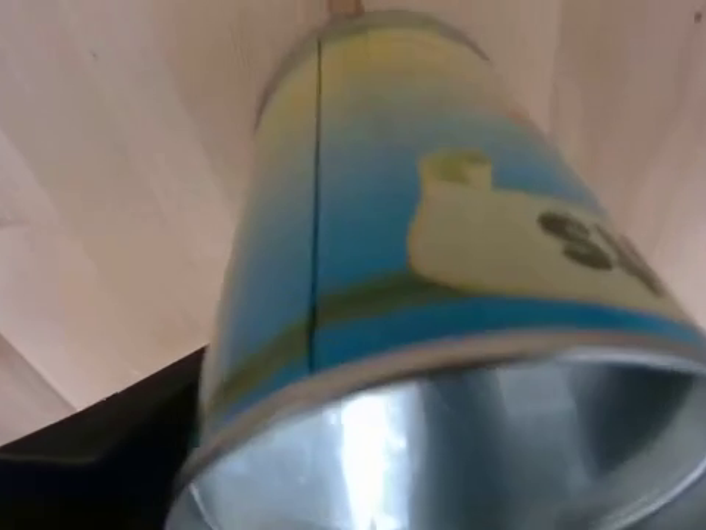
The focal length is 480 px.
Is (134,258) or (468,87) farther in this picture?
(134,258)

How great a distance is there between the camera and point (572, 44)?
11.3 cm

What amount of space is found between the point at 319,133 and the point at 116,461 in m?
0.056

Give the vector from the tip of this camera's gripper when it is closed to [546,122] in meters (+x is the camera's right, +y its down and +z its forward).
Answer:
(0.039, -0.057, 0.016)

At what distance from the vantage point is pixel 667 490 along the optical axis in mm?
73

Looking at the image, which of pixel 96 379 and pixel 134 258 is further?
pixel 96 379

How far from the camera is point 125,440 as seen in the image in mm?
63

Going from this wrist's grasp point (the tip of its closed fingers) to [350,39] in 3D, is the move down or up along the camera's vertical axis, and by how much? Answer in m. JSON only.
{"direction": "up", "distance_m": 0.067}

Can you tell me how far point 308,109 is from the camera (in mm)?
89

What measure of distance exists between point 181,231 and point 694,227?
0.161 meters

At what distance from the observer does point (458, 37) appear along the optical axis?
0.108 metres

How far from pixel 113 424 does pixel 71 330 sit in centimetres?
11.9

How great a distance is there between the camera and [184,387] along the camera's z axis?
0.076 metres

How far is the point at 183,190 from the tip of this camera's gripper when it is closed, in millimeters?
75

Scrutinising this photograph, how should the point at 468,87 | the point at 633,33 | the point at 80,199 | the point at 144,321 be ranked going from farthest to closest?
the point at 144,321, the point at 80,199, the point at 633,33, the point at 468,87

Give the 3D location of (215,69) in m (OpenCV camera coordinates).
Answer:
(-0.032, -0.046, 0.112)

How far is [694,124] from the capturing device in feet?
0.419

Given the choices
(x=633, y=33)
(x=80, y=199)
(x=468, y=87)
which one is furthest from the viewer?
(x=80, y=199)

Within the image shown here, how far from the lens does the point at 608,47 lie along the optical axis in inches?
4.47

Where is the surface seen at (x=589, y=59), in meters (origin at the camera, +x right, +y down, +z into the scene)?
(0.058, -0.050, 0.115)

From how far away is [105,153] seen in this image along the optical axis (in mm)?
124

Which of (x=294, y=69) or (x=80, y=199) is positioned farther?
(x=80, y=199)

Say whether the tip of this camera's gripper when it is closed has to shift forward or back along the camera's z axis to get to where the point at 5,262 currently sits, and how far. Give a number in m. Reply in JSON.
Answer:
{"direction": "forward", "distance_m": 0.036}

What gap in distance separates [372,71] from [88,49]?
0.221 ft

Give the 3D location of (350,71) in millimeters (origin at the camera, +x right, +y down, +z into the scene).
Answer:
(0, -37, 91)

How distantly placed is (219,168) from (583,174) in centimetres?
10.2

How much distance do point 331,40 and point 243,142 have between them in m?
0.035
